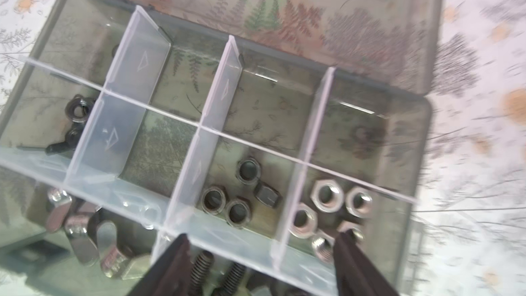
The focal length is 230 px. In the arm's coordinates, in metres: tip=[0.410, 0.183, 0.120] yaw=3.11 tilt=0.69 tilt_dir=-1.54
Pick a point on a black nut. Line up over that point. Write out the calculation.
Black nut: at (267, 194)
Spot straight below the gripper: (265, 209)
Gap right in the image ≈ 0.002 m
Gap up in the image ≈ 0.013 m
Image right, in the arm's axes = (cos(yaw), sin(yaw)) = (cos(3.11), sin(3.11)) = (-1.000, 0.032)
Image up, in the arm's axes = (-sin(yaw), cos(yaw)) = (-0.032, -1.000)
Move = gap right × image right + gap up × image up = 0.002 × (-1.000, 0.032) + 0.013 × (-0.032, -1.000) = (-0.002, -0.013) m
Target = tip + move = (0.410, 0.183) + (-0.002, -0.013) = (0.408, 0.170) m
Length of the move = √((-0.002)² + (-0.013)²) = 0.013 m
Lined up before the move (within 0.02 m)? 0.013 < 0.02, so yes
